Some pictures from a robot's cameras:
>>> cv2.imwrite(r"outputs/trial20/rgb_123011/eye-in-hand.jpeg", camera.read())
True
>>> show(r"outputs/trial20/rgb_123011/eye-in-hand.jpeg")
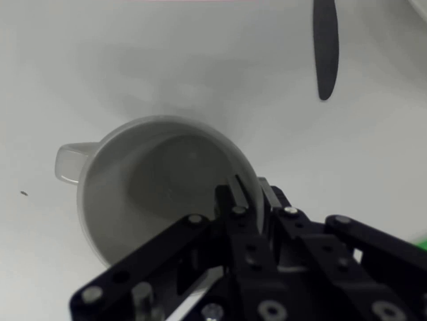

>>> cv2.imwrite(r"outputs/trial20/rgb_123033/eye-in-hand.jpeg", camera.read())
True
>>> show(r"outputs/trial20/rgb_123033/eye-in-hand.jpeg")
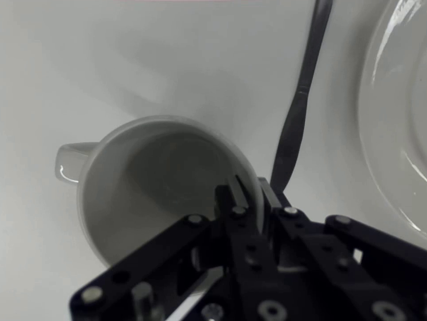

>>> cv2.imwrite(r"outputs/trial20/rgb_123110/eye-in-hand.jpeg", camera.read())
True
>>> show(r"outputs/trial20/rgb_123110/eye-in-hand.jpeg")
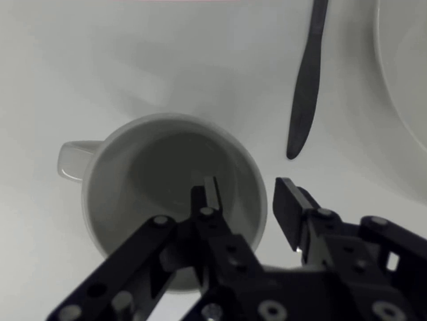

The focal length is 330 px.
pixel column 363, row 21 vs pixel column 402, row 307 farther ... Pixel column 363, row 21
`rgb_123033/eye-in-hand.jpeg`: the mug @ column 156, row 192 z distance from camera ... 9.6 in
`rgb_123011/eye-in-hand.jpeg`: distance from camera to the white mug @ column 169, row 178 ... 10.0 in
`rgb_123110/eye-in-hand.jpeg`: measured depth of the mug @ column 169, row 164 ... 9.6 in
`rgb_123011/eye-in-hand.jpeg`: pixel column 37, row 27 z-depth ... 10.2 in
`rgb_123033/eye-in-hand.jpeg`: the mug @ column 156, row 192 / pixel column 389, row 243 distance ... 6.5 in
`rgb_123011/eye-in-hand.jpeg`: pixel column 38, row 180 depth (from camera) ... 10.8 in
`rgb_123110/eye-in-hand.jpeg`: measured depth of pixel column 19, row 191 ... 10.7 in
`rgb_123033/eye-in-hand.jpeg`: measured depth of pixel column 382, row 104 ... 9.5 in
